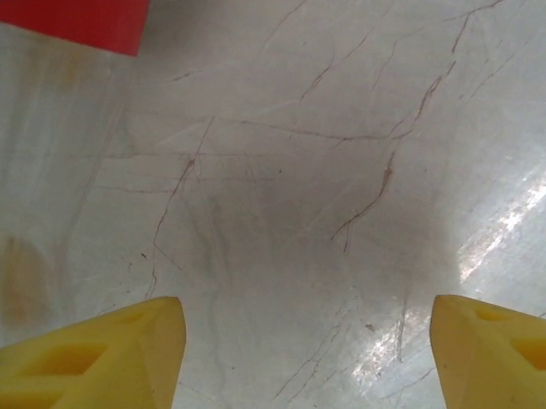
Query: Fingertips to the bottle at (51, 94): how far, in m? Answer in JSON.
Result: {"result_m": 0.091}
